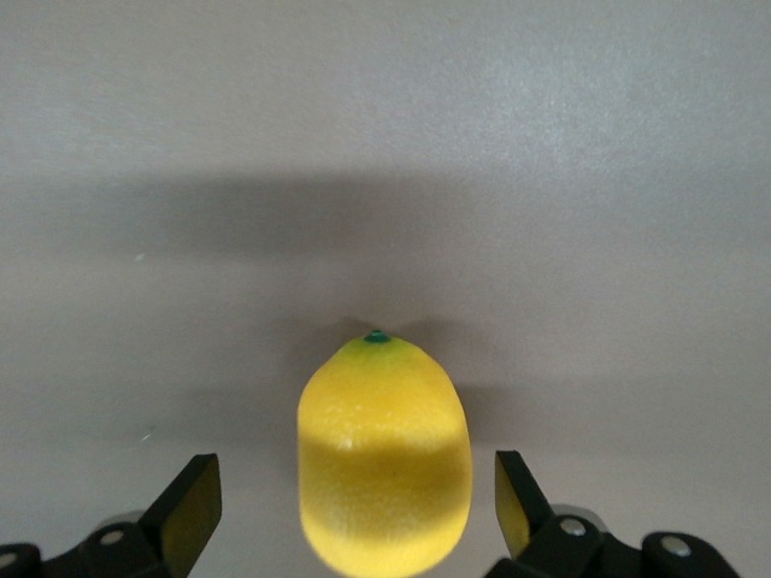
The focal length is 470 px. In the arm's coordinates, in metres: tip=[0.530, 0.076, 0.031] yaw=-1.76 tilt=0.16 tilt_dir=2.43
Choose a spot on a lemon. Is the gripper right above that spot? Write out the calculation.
Lemon: pixel (383, 469)
Spot straight below the gripper: (357, 460)
Gap right in the image ~ 0.011 m
Gap up in the image ~ 0.012 m
Image right, in the arm's axes = (cos(yaw), sin(yaw)) = (cos(-1.76), sin(-1.76)) = (-0.188, -0.982)
Image up, in the arm's axes = (-sin(yaw), cos(yaw)) = (0.982, -0.188)
Move = gap right * image right + gap up * image up = 0.011 * (-0.188, -0.982) + 0.012 * (0.982, -0.188) = (0.010, -0.013) m
Goal = tip + move = (0.530, 0.076) + (0.010, -0.013) = (0.540, 0.063) m
Distance to move = sqrt(0.010**2 + (-0.013)**2) = 0.016 m
Lined up (within 0.02 m)? 0.016 < 0.02, so yes
